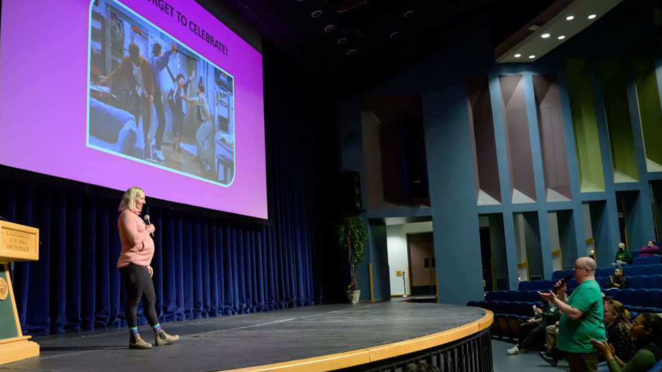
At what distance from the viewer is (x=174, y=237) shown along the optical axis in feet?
21.9

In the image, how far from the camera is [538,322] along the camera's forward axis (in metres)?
6.95

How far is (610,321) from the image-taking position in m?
3.68

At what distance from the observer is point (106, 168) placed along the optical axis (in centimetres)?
502

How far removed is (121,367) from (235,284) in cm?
552

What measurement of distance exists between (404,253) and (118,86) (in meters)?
12.9

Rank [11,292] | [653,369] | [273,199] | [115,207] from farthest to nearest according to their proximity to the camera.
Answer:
[273,199] > [115,207] > [11,292] > [653,369]

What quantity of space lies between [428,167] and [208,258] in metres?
6.61

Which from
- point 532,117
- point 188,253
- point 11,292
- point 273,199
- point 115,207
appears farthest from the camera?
point 532,117

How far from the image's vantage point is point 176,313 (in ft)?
21.3

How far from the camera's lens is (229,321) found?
6005mm

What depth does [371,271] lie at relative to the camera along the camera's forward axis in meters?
12.0

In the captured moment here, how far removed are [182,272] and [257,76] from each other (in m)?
3.42

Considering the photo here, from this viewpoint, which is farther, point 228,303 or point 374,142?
point 374,142

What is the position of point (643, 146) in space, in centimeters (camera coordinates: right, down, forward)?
(723, -93, 1304)

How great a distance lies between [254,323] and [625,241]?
1467cm

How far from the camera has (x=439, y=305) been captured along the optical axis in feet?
24.7

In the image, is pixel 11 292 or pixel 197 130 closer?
pixel 11 292

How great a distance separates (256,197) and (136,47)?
10.2 ft

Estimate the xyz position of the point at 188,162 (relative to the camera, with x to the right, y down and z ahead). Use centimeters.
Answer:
(-166, -27, 636)

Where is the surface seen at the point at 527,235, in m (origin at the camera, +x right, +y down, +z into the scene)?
(4.53, 1.15, 12.92)

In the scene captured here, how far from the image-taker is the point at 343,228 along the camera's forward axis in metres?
11.3
